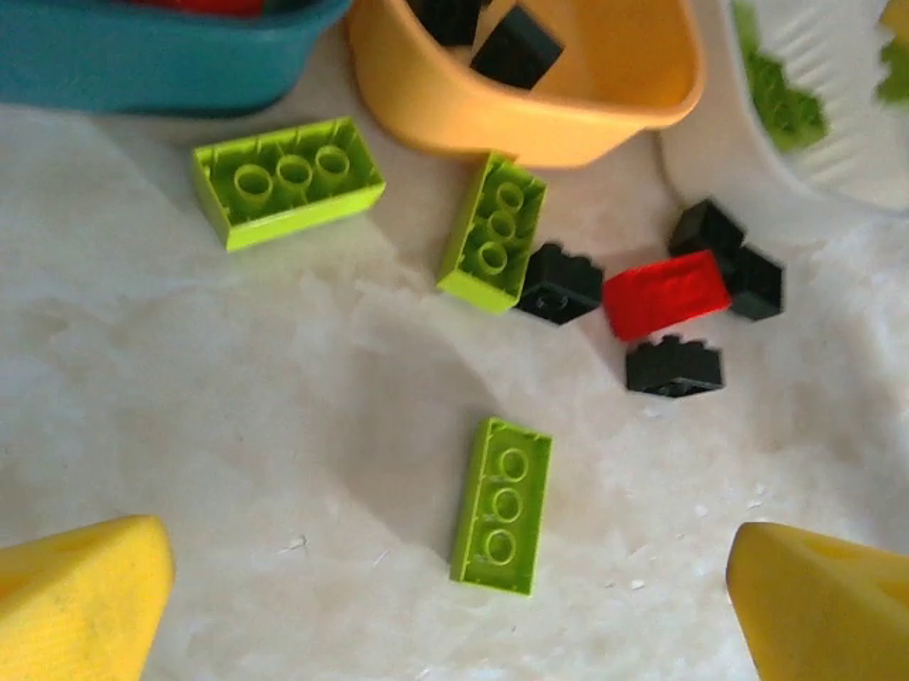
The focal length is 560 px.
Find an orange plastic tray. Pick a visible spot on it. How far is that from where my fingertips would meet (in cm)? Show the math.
Where the fingertips would meet: pixel (449, 548), depth ≈ 9.4 cm
Orange plastic tray: pixel (627, 77), depth ≈ 29.2 cm
Forward = object depth − fingertip depth = 29.2 − 9.4 = 19.8 cm
Right of the fingertips ≈ 9.5 cm
Down from the fingertips ≈ -17.6 cm
Total distance = √(forward² + right² + down²) = √(19.8² + 9.5² + (-17.6)²) = 28.1 cm
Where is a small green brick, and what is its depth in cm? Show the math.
Position in the image: (497, 539)
Edge pixels: (489, 586), (520, 427)
Size in pixels = √((520 − 489)² + (586 − 427)²) = 162 px
Physical size ≈ 6.3 cm
Distance from the camera = focal length × physical size ÷ size in pixels = 560 × 6.3 ÷ 162 = 21.8 cm
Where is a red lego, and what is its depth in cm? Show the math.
Position in the image: (655, 297)
Edge pixels: (653, 264), (674, 323)
Size in pixels = √((674 − 653)² + (323 − 264)²) = 63 px
Physical size ≈ 3.1 cm
Distance from the camera = focal length × physical size ÷ size in pixels = 560 × 3.1 ÷ 63 = 27.6 cm
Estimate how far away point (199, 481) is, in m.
0.19
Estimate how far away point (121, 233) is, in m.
0.20
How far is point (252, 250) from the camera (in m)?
0.21
